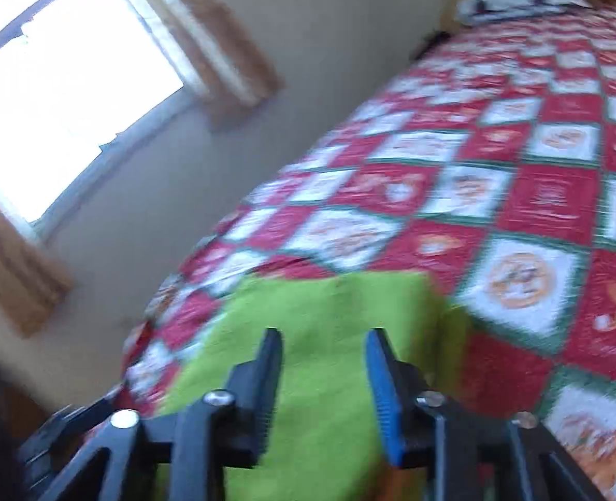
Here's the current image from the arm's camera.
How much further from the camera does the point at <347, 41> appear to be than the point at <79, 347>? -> Depth difference is 42.7 cm.
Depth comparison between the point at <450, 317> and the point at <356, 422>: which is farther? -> The point at <450, 317> is farther.
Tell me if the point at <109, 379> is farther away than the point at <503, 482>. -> yes
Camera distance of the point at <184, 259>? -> 133.0 cm, roughly.
